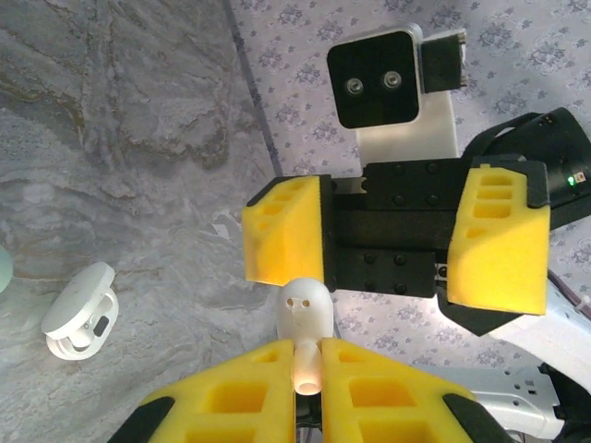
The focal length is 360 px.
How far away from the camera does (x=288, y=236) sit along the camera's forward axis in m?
0.15

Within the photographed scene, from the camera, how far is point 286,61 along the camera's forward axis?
0.72m

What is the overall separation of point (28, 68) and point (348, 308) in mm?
667

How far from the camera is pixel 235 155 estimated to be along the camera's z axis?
568 mm

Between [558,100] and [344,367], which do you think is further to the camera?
[558,100]

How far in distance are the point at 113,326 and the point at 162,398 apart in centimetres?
28.5

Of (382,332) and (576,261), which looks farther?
(382,332)

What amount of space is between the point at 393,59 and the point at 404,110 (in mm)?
23

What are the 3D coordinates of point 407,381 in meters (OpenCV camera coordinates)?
(0.020, 0.030, 0.067)

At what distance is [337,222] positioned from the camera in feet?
0.65

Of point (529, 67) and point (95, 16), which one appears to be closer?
point (95, 16)

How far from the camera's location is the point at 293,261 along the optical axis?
150 millimetres

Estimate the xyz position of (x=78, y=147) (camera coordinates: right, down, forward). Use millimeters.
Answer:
(-194, -66, 316)

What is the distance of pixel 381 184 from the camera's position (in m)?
0.18

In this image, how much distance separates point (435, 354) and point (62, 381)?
26.59 inches

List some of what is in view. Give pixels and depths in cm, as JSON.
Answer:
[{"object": "tiny white earbud", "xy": [307, 310], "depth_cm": 9.2}, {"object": "white case", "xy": [81, 310], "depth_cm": 23.1}]

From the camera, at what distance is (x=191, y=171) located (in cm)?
45.6

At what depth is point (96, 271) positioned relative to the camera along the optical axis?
0.843 ft
